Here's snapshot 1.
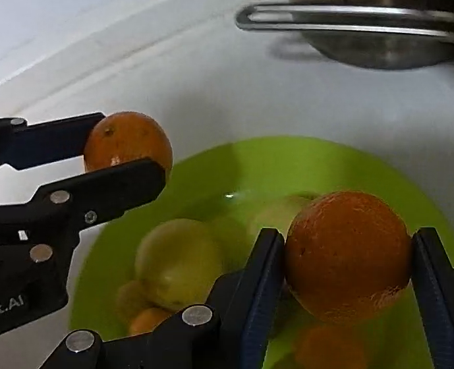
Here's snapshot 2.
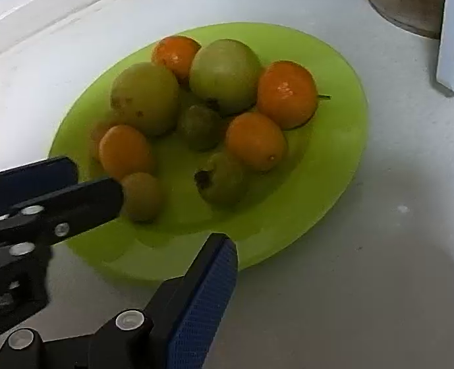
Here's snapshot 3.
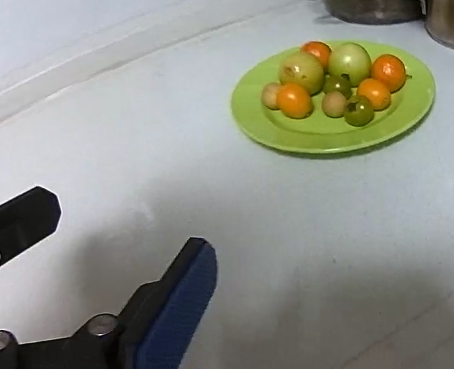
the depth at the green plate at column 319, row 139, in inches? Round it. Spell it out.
Fourteen inches
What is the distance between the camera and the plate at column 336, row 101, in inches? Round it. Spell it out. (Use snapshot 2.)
Ten inches
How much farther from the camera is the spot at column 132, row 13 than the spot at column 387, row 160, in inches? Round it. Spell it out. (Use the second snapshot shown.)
Eight inches
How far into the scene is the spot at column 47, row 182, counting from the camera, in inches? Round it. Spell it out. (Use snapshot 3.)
Eighteen inches
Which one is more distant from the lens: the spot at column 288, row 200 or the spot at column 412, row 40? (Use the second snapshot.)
The spot at column 412, row 40
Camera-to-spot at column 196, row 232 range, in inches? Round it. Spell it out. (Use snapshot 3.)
Thirteen inches
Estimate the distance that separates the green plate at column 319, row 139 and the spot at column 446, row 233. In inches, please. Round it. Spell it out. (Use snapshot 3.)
Six inches
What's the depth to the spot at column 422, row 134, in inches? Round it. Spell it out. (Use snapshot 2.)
Nine inches
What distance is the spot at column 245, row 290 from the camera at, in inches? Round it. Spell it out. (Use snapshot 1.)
Four inches
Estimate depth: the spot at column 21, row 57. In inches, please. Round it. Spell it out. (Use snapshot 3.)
Twenty-four inches
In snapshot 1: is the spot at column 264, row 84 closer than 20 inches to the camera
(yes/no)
Yes
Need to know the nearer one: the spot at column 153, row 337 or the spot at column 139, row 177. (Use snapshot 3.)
The spot at column 153, row 337
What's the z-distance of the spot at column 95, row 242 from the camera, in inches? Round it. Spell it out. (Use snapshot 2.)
Nine inches
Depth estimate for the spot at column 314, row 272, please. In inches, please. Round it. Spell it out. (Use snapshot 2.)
Eight inches
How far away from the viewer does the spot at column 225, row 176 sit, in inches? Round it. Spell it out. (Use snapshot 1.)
Ten inches
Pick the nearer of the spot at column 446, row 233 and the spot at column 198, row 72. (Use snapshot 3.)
The spot at column 446, row 233
